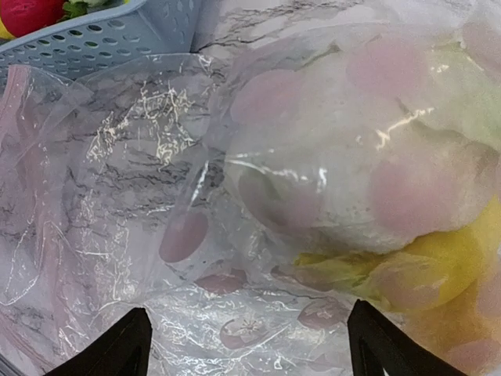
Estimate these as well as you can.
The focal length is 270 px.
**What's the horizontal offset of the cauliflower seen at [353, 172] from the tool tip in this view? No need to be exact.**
3 centimeters right or so.

